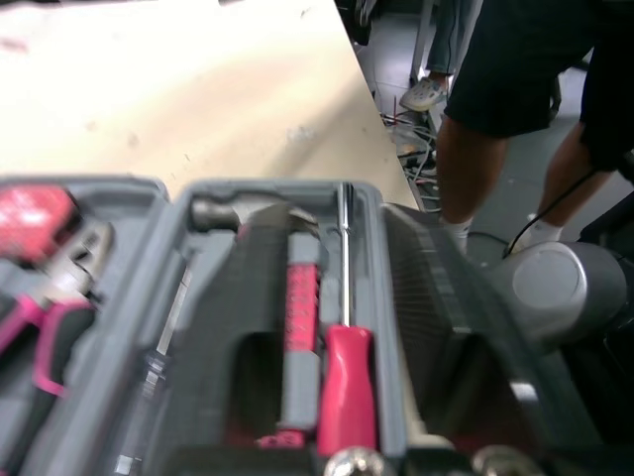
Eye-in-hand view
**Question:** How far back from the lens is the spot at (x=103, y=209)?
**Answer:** 249 millimetres or so.

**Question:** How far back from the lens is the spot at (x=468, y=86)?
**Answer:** 662 millimetres or so.

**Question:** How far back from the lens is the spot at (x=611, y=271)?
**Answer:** 339 millimetres or so.

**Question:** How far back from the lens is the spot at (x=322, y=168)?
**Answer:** 321 millimetres or so.

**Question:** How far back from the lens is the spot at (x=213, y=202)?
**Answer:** 227 millimetres or so.

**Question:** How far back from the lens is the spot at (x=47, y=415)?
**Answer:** 160 millimetres or so.

